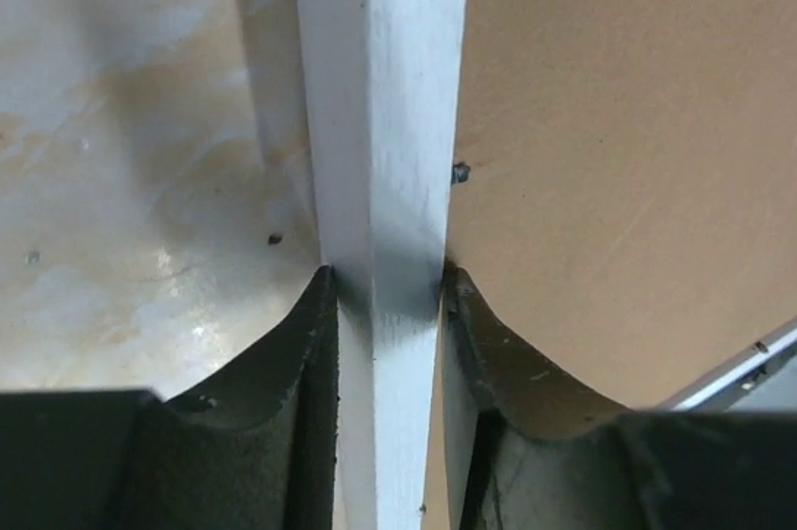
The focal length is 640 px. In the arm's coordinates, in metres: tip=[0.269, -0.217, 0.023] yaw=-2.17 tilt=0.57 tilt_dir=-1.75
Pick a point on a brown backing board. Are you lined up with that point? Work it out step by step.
Brown backing board: pixel (734, 63)
Where the gripper would land: (394, 284)
Offset right in the picture ≈ 0.098 m
Offset up in the picture ≈ 0.035 m
Picture right, in the arm's axes = (cos(yaw), sin(yaw)) = (cos(-2.17), sin(-2.17)) = (-0.564, -0.826)
Picture up, in the arm's axes = (-sin(yaw), cos(yaw)) = (0.826, -0.564)
Move = offset right × picture right + offset up × picture up = 0.098 × (-0.564, -0.826) + 0.035 × (0.826, -0.564) = (-0.026, -0.101) m
Target = tip + move = (0.269, -0.217) + (-0.026, -0.101) = (0.243, -0.318) m
Distance to move = √((-0.026)² + (-0.101)²) = 0.104 m
Lined up (within 0.02 m)? 0.104 ≥ 0.02, so no
